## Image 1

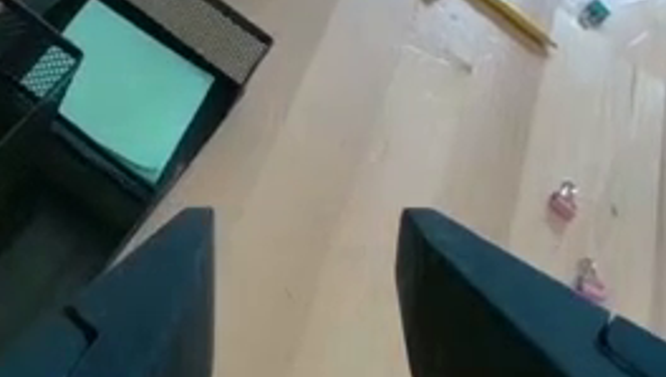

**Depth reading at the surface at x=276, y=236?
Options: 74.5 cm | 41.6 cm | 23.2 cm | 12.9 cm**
41.6 cm

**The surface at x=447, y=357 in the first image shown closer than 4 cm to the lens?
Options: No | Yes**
No

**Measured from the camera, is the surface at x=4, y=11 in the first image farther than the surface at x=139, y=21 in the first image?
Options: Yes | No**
No

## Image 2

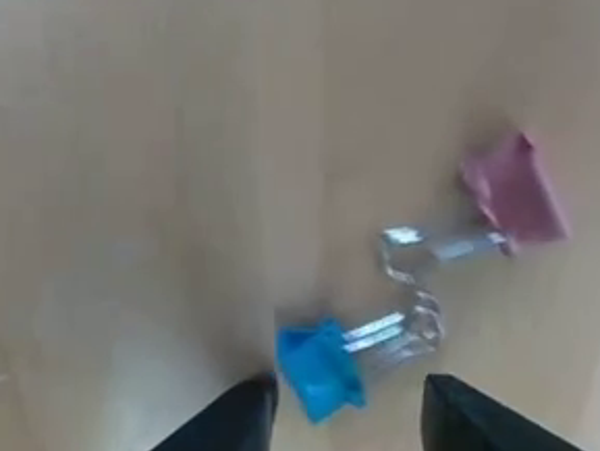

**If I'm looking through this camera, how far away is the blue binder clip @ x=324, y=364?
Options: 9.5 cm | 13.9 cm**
9.5 cm

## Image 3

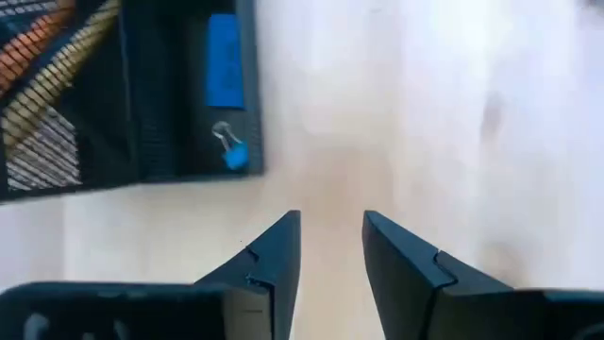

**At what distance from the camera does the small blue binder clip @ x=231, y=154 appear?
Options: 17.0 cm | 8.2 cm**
17.0 cm

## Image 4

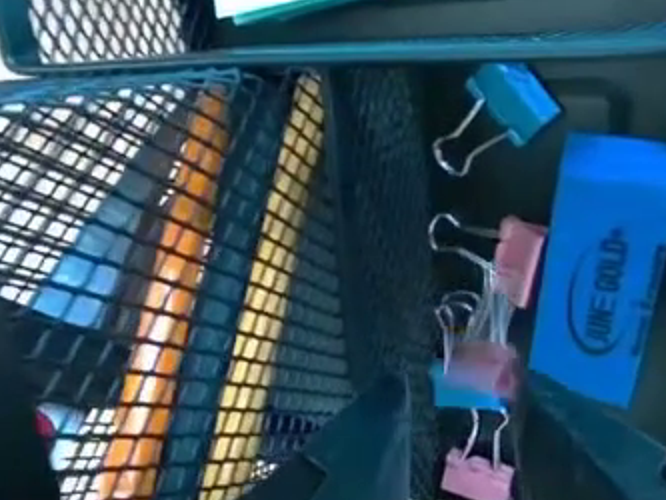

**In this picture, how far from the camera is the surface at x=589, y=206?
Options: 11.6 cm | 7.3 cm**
11.6 cm

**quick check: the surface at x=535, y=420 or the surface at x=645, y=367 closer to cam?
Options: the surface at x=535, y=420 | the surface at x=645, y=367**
the surface at x=535, y=420

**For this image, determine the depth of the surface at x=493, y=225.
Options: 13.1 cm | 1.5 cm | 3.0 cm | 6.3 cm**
13.1 cm

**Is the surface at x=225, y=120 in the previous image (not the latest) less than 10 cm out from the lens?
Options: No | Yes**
No

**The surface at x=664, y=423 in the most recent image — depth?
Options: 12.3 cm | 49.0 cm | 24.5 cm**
12.3 cm

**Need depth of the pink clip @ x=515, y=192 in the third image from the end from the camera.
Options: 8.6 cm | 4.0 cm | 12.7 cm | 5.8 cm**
8.6 cm

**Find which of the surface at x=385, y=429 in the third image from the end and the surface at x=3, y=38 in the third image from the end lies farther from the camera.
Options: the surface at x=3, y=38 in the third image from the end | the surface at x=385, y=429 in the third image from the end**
the surface at x=385, y=429 in the third image from the end

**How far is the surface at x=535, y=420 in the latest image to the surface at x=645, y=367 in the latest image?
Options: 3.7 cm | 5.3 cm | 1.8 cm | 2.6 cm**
5.3 cm

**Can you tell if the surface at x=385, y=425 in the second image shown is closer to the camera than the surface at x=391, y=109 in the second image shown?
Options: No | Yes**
No

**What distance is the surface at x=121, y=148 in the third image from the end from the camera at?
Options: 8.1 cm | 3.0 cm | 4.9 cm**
8.1 cm

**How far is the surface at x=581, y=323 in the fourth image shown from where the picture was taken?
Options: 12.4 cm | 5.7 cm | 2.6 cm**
12.4 cm

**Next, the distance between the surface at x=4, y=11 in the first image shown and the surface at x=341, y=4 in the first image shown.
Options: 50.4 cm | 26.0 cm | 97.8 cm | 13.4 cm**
26.0 cm

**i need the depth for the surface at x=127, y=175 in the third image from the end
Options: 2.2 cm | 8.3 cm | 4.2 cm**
8.3 cm

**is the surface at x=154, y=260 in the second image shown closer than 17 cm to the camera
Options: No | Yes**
Yes

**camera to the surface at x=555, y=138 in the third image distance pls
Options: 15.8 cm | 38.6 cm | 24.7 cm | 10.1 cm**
15.8 cm

